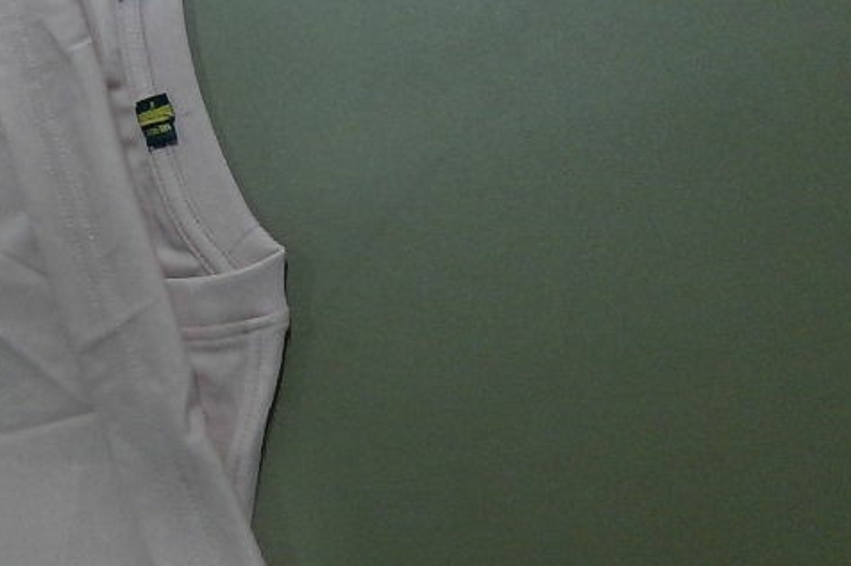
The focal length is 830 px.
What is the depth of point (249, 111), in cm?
27.8
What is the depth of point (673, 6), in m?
0.257
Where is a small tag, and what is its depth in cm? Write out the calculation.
Pixel: (152, 111)
Edge pixels: (151, 98), (163, 144)
Apparent span = sqrt((163 - 151)**2 + (144 - 98)**2) = 48 px
Physical span ~ 1.7 cm
Depth = focal length * physical span / apparent span = 830 * 1.7 / 48 = 29.4 cm
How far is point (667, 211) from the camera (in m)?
0.249
